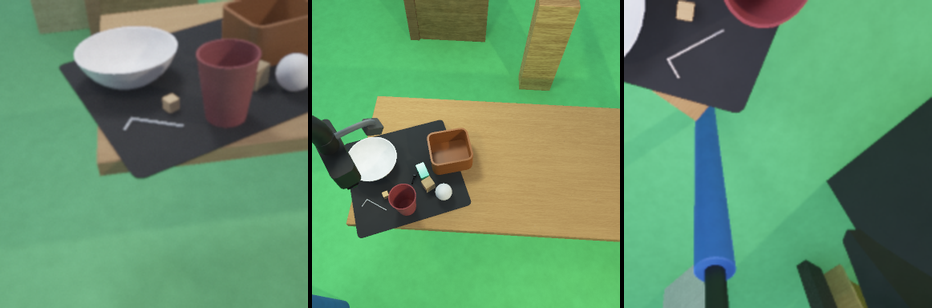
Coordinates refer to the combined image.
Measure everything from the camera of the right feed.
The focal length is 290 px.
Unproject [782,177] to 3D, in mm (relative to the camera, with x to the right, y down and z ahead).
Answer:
(5, 131, 1641)

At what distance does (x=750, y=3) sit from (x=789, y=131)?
1161mm

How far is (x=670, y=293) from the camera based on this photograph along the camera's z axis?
6.230ft

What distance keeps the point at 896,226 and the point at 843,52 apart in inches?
30.01

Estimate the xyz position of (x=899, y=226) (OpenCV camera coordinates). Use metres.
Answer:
(0.466, 0.293, 1.326)

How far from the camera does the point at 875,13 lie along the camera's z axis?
4.151 feet

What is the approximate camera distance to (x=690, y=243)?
177.5 centimetres

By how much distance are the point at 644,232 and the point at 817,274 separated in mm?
1193

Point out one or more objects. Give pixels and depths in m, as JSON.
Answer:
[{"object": "hex key", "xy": [690, 47], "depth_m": 0.351}, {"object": "block", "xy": [685, 10], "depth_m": 0.313}]

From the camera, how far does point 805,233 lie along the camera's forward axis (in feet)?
6.399

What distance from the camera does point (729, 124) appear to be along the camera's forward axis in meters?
1.374

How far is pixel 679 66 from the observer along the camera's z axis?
36.3cm

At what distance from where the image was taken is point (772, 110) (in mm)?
1392

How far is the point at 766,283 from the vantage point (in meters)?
2.183
